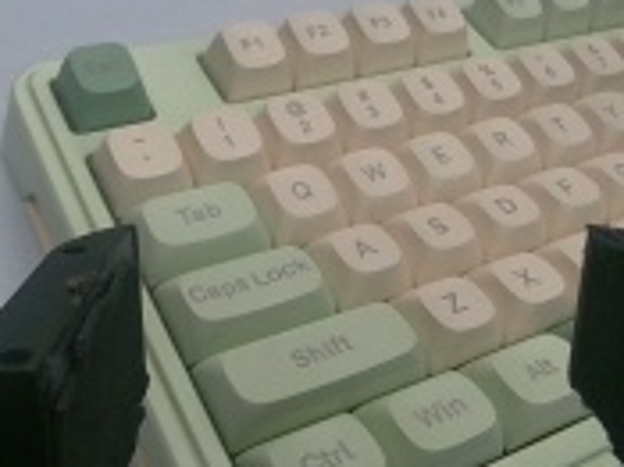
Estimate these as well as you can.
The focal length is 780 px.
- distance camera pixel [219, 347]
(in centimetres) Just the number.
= 13.9
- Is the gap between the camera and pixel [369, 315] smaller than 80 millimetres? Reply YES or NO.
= NO.
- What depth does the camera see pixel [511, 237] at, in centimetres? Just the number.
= 17.0
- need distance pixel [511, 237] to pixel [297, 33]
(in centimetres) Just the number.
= 7.4
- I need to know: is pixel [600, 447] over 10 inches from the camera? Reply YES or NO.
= NO.
